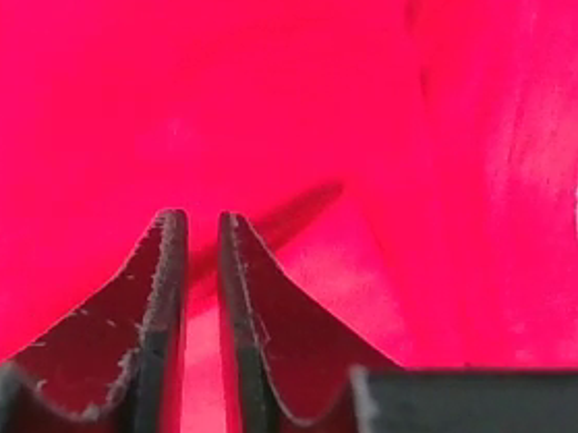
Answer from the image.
- which nearer pixel (71, 330) or pixel (154, 44): pixel (71, 330)
- pixel (373, 268) ↔ pixel (154, 44) distance (mm): 69
- depth reading for pixel (148, 108) (mm): 170
